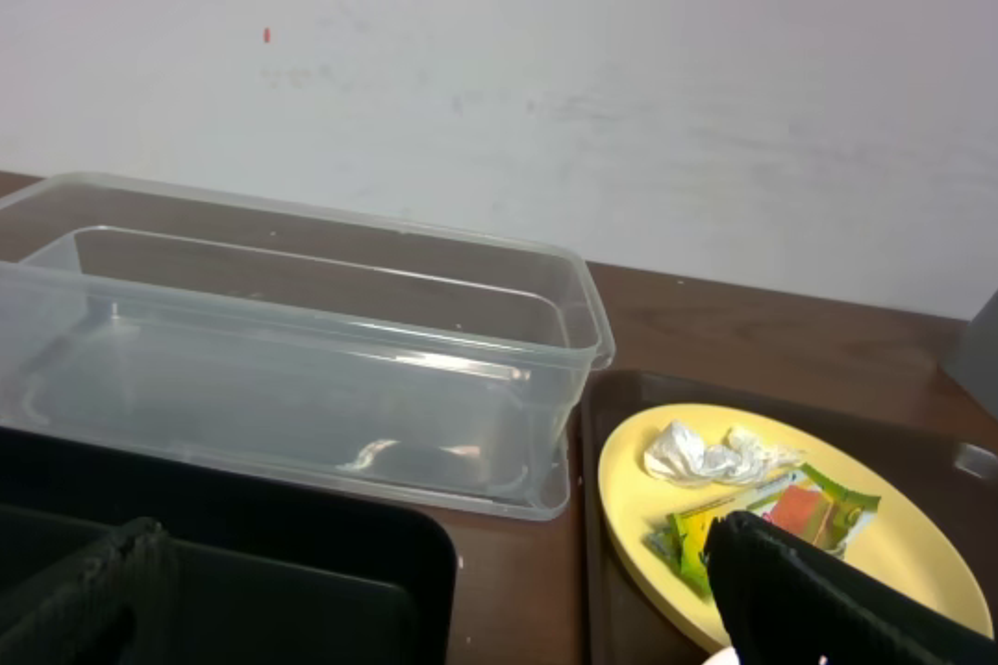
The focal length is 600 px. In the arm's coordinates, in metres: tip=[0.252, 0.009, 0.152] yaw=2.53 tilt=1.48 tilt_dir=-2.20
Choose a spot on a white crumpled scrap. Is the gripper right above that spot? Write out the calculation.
White crumpled scrap: pixel (721, 451)
Going straight down, the gripper lands: below the image
Offset right in the image ≈ 0.187 m
Offset up in the image ≈ 0.196 m
Image right, in the arm's axes = (cos(yaw), sin(yaw)) = (cos(2.53), sin(2.53)) = (-0.819, 0.574)
Image up, in the arm's axes = (-sin(yaw), cos(yaw)) = (-0.574, -0.819)
Move = offset right * image right + offset up * image up = 0.187 * (-0.819, 0.574) + 0.196 * (-0.574, -0.819) = (-0.266, -0.053) m
Goal = tip + move = (0.252, 0.009) + (-0.266, -0.053) = (-0.014, -0.044) m
Distance to move = sqrt((-0.266)^2 + (-0.053)^2) = 0.271 m
Lined up (within 0.02 m)? 0.271 >= 0.02, so no
